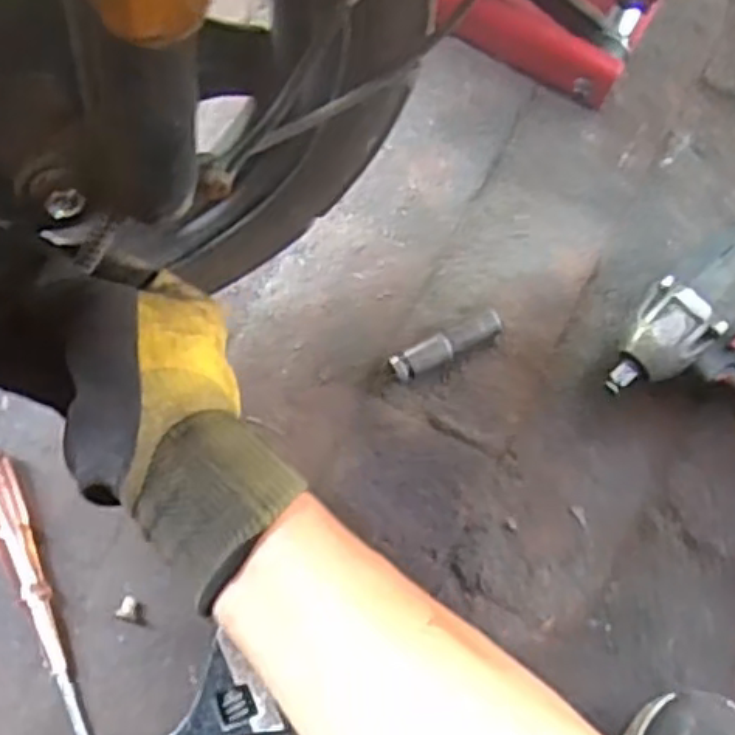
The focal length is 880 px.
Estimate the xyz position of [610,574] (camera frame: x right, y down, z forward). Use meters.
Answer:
(0.165, 0.141, 0.590)

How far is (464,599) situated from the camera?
0.583 meters

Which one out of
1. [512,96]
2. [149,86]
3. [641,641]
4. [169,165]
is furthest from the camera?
[512,96]

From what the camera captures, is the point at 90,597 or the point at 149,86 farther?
the point at 90,597

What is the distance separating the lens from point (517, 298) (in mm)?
617

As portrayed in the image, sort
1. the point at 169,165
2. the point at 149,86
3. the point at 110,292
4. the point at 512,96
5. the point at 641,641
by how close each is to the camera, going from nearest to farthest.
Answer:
the point at 149,86 → the point at 169,165 → the point at 110,292 → the point at 641,641 → the point at 512,96

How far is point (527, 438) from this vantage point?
601 mm

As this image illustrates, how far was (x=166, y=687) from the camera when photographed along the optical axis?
0.572 metres

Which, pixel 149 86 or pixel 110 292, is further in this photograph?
pixel 110 292

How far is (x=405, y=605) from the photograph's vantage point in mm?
329

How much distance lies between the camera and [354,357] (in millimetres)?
612

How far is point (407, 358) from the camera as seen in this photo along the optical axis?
593 millimetres

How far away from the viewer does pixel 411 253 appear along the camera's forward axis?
0.629 meters

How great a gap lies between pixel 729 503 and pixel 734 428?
0.170 ft

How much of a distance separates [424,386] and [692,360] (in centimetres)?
17.9

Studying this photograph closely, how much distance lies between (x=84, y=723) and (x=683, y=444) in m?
0.440

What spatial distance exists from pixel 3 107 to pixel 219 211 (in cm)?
15.2

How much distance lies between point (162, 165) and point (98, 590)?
1.155 ft

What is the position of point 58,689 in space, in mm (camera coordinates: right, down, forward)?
(-197, 205, 562)

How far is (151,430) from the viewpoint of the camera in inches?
13.80

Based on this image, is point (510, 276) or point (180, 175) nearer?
point (180, 175)

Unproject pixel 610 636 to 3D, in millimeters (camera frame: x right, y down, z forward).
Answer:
(163, 181, 581)

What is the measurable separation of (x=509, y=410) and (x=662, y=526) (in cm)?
13.4
